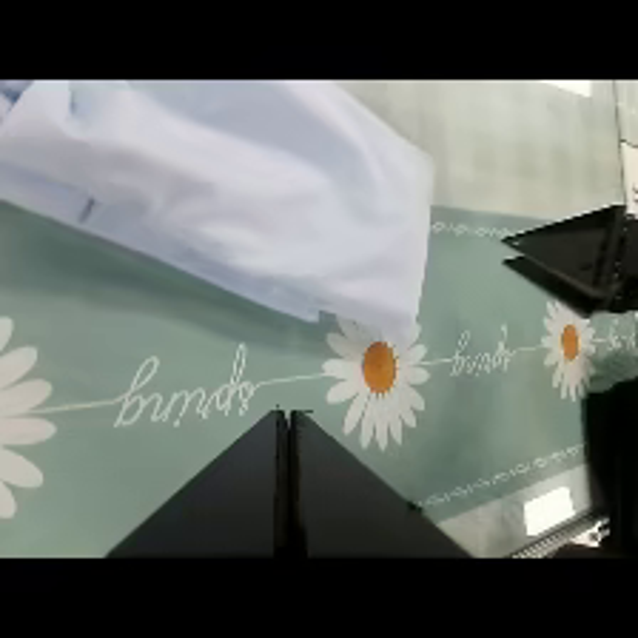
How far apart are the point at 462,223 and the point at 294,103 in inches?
8.02

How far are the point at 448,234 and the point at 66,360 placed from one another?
35.4cm

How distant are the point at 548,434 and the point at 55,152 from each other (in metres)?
0.530

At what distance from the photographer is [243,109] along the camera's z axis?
443mm

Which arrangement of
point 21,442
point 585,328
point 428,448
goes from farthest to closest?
1. point 585,328
2. point 428,448
3. point 21,442

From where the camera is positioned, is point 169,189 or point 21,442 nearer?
point 21,442

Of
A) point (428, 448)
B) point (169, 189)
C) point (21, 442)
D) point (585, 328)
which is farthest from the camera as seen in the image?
point (585, 328)

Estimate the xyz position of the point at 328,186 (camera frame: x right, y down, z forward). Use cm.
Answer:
(2.3, -10.3, 49.1)

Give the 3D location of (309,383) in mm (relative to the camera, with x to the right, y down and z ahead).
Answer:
(8, 36, 461)

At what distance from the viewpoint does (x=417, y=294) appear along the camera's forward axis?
21.44 inches

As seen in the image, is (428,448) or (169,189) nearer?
(169,189)

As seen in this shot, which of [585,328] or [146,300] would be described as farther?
[585,328]

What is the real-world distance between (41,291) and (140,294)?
0.056 m

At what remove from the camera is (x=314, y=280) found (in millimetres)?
473

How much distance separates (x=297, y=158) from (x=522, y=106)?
326 millimetres

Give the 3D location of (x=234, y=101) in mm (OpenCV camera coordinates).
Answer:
(-40, -147, 439)

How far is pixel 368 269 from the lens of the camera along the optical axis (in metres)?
0.511

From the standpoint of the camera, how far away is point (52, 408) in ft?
1.123

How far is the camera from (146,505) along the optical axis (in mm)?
373

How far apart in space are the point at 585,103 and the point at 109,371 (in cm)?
66.0

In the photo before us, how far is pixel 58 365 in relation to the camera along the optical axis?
346mm

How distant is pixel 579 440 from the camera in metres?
0.722

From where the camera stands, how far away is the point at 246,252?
436 millimetres
